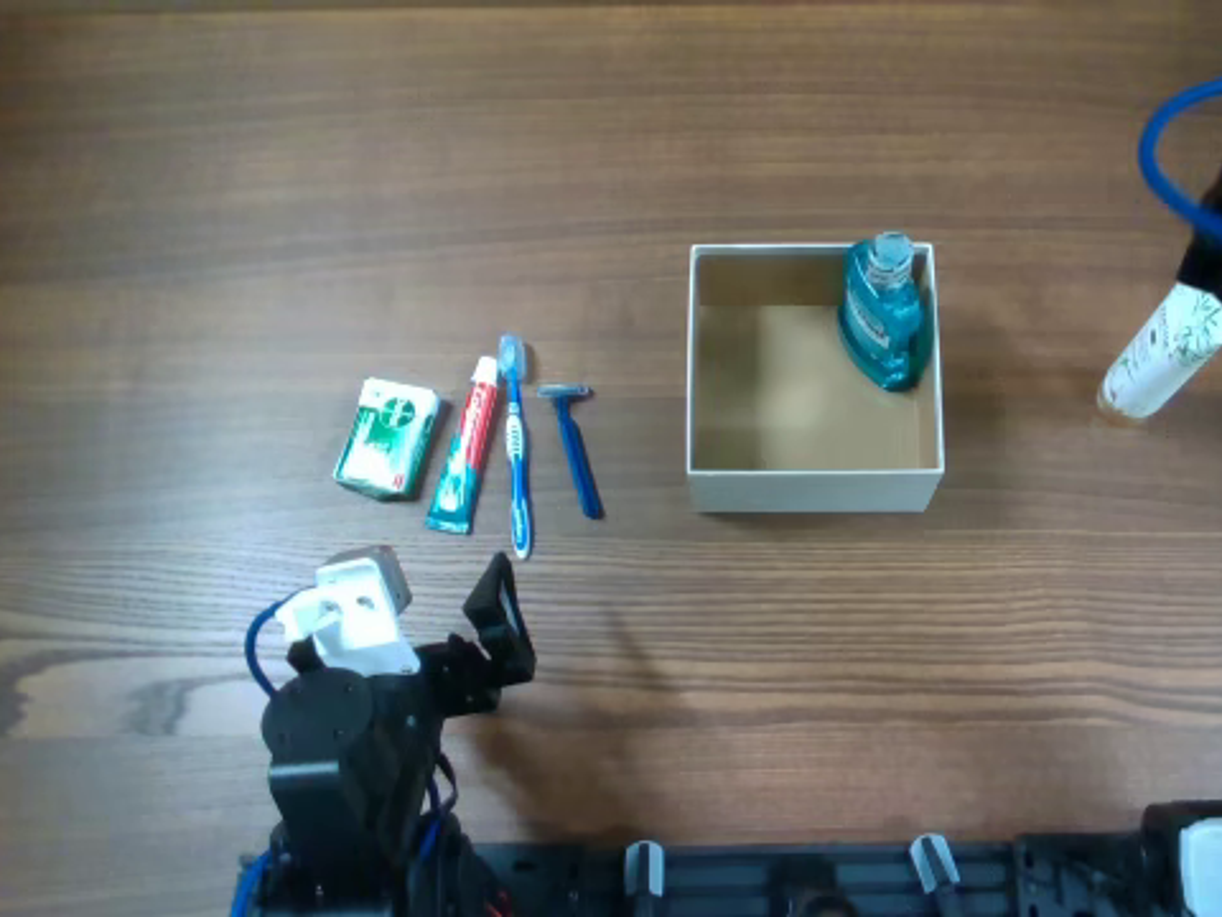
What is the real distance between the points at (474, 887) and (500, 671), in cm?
13.2
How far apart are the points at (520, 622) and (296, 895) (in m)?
0.22
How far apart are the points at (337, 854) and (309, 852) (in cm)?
1.4
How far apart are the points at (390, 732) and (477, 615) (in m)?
0.11
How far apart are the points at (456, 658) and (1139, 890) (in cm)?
44.2
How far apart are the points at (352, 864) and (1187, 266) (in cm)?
53.7
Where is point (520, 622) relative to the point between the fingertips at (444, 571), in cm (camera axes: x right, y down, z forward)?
6.0, 3.0, -3.6
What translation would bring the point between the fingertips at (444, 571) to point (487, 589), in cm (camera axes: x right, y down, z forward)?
4.5, 0.5, -6.6
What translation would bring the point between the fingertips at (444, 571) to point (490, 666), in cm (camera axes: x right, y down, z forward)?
4.5, 5.4, -5.7
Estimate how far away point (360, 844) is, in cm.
61.1
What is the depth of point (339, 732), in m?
0.58
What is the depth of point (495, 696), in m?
0.72
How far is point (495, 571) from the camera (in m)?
0.76
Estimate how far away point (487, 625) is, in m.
0.72
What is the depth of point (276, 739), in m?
0.58
